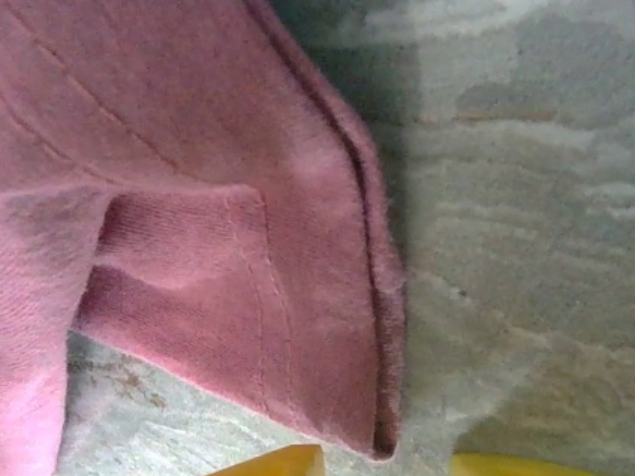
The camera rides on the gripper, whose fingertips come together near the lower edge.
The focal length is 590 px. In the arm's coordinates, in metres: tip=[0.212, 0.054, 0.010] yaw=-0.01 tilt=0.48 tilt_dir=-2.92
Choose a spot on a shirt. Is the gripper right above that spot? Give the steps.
Shirt: pixel (343, 367)
Spot straight below the gripper: (400, 458)
Gap right in the image ≈ -0.006 m
Gap up in the image ≈ 0.022 m
Image right, in the arm's axes = (cos(yaw), sin(yaw)) = (cos(-0.01), sin(-0.01)) = (1.000, -0.010)
Image up, in the arm's axes = (-sin(yaw), cos(yaw)) = (0.010, 1.000)
Move = gap right × image right + gap up × image up = -0.006 × (1.000, -0.010) + 0.022 × (0.010, 1.000) = (-0.006, 0.022) m
New position = tip + move = (0.212, 0.054) + (-0.006, 0.022) = (0.206, 0.076) m
Distance to move = √((-0.006)² + 0.022²) = 0.023 m
Lined up (within 0.02 m)? 0.023 ≥ 0.02, so no
